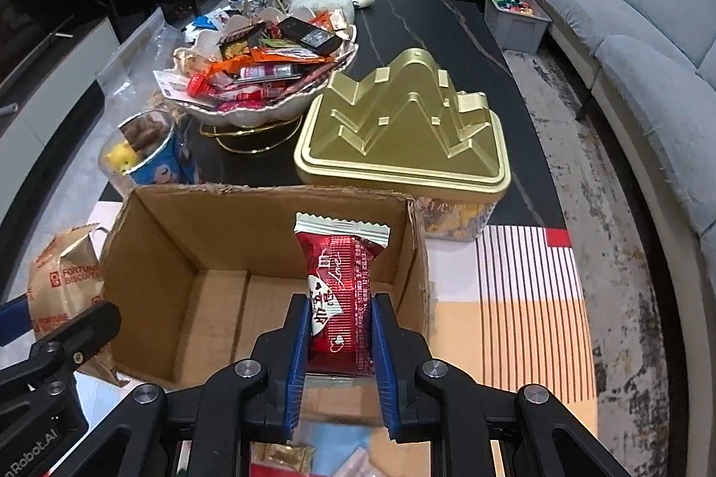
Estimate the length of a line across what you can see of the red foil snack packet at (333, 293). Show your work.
Physical size ≈ 5.6 cm
Endpoints: (324, 373), (343, 220)
Size in the image = √((343 − 324)² + (373 − 220)²) = 154 px
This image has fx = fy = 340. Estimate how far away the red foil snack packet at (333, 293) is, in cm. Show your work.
Depth = focal length × physical size ÷ size in the image = 340 × 5.6 ÷ 154 = 12.4 cm
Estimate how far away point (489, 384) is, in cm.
28.4
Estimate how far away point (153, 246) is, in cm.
28.3
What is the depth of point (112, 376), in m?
0.125
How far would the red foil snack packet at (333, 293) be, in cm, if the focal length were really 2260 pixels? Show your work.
Depth = focal length × physical size ÷ size in the image = 2260 × 5.6 ÷ 154 = 82.2 cm
